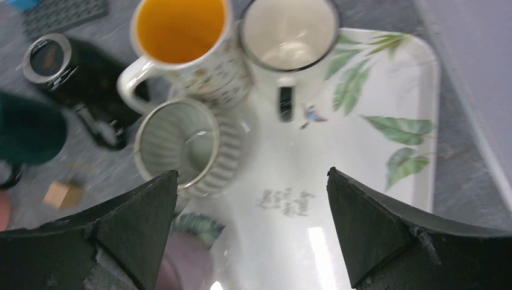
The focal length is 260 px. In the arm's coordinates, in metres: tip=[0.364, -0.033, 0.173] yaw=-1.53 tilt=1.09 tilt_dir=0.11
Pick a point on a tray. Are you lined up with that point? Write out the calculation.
Tray: at (276, 252)
Spot straight below the gripper: (270, 187)
Gap right in the picture ≈ 0.005 m
Gap up in the picture ≈ -0.071 m
Picture right, in the arm's axes = (cos(yaw), sin(yaw)) = (cos(-1.53), sin(-1.53)) = (0.041, -0.999)
Picture up, in the arm's axes = (-sin(yaw), cos(yaw)) = (0.999, 0.041)
Move = gap right · picture right + gap up · picture up = 0.005 · (0.041, -0.999) + (-0.071) · (0.999, 0.041) = (-0.071, -0.008) m
Goal = tip + move = (0.364, -0.033) + (-0.071, -0.008) = (0.293, -0.041) m
Length of the move = √((-0.071)² + (-0.008)²) = 0.071 m
Lined up (within 0.02 m)? 0.071 ≥ 0.02, so no
